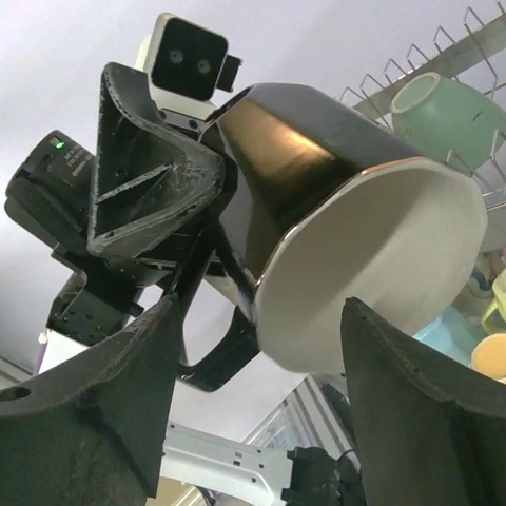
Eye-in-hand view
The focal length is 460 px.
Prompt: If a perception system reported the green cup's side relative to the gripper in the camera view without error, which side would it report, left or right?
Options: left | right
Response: right

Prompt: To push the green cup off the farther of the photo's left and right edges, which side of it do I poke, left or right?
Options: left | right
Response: right

